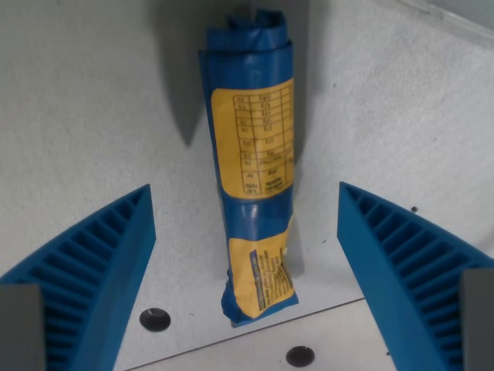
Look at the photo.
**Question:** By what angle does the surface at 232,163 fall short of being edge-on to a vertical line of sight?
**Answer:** 53°

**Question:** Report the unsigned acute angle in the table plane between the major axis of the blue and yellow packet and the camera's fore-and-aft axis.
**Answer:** 1°

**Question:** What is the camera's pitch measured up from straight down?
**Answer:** 28°

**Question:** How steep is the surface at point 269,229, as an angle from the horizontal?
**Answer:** 14°

